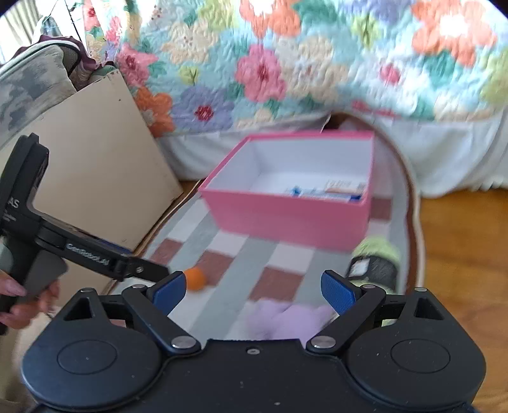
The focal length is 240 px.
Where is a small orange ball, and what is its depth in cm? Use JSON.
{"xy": [196, 280], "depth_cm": 37.9}
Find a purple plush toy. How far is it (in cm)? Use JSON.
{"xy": [272, 320], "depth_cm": 28.3}
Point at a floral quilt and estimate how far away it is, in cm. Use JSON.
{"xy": [200, 65], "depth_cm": 49.2}
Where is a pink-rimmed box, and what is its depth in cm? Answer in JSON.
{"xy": [247, 198], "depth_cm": 36.9}
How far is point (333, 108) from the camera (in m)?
0.45
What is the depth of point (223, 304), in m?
0.36
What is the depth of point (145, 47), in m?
0.47
